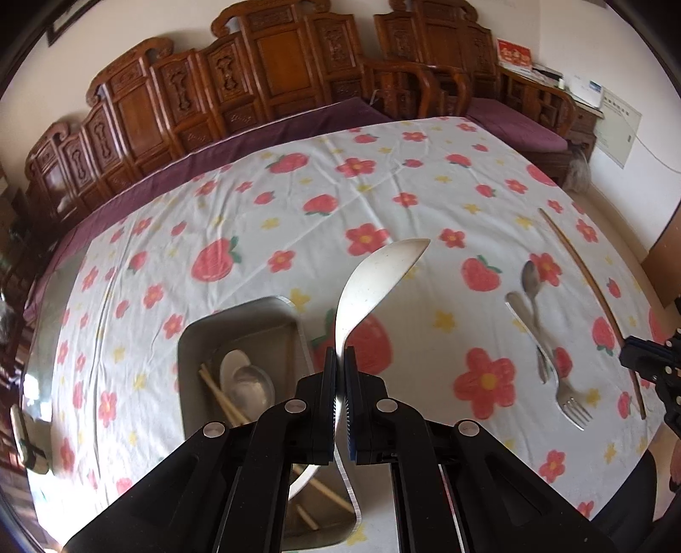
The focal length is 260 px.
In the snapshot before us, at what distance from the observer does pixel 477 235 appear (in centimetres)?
30.4

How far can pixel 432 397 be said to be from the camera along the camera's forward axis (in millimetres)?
208

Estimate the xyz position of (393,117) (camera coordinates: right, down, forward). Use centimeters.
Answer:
(19.7, -63.8, 80.2)

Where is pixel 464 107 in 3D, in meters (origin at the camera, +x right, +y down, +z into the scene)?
(0.377, -0.549, 0.583)

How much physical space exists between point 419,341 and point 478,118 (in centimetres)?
94.3

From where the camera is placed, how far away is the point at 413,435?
0.065 meters

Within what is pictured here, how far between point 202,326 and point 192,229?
24.4 cm

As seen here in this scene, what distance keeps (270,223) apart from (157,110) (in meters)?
1.069

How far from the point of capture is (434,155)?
0.421m

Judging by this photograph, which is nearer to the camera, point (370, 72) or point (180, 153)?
point (370, 72)

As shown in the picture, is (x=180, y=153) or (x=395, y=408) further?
(x=180, y=153)

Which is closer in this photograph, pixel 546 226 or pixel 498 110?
pixel 546 226

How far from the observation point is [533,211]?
1.049 ft

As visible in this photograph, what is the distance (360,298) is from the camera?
12.4cm

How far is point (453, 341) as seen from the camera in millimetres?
234

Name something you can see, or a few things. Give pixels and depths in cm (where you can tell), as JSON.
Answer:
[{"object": "metal tray", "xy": [238, 323], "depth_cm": 23.9}, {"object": "cream serving spoon", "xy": [374, 289]}, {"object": "fork", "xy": [570, 400]}]

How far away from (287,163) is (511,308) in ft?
1.468

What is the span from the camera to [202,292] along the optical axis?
0.306 metres
